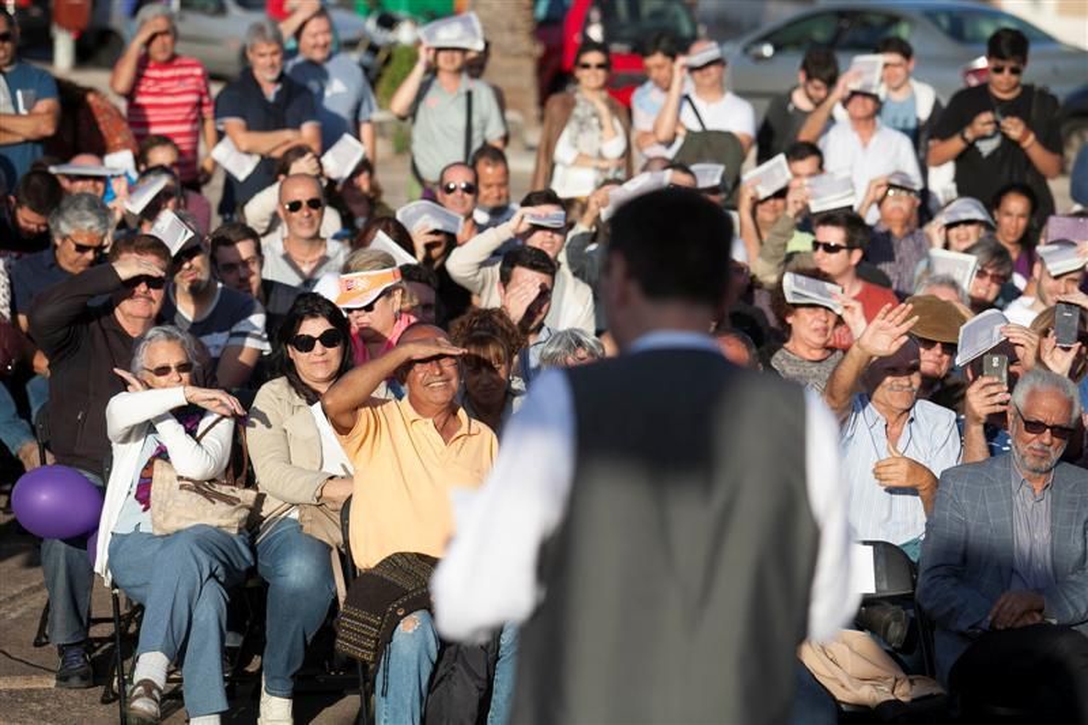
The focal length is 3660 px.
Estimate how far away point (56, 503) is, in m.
12.797
